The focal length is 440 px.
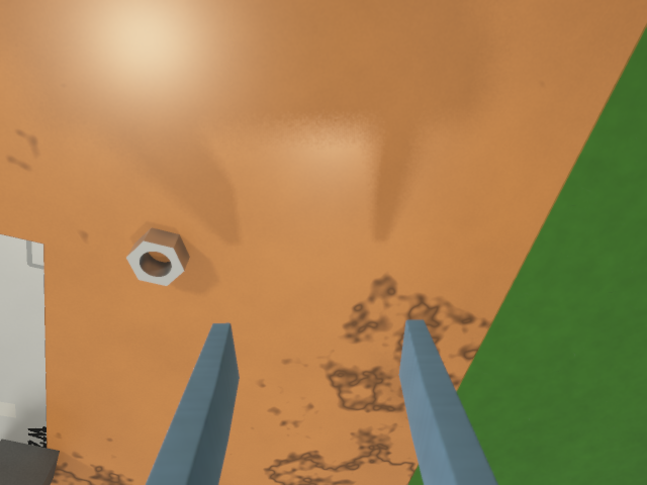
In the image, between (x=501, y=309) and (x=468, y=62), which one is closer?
(x=468, y=62)

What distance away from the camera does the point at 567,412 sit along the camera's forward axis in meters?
1.552

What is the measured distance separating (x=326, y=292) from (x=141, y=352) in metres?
0.079

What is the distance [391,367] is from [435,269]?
5.2 centimetres

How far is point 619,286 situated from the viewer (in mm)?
1247

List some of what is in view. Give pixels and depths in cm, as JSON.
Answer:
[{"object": "nut", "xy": [153, 266], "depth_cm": 15.0}]

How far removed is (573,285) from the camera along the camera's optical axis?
4.067 ft

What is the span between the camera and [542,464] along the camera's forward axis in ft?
5.656

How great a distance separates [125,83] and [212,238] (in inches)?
2.11

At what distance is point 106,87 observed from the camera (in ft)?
0.401

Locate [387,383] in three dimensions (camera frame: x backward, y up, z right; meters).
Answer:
(-0.192, -0.061, 0.028)

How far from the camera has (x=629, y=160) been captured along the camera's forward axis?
3.407 feet

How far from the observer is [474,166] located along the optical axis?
138mm

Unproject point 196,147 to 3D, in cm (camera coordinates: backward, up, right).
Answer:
(-13.2, 2.8, -3.8)

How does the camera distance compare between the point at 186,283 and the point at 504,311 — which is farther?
the point at 504,311

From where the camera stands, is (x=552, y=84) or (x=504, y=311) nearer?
(x=552, y=84)

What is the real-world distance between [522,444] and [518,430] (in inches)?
3.49

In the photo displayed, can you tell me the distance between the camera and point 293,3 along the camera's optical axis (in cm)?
11.2
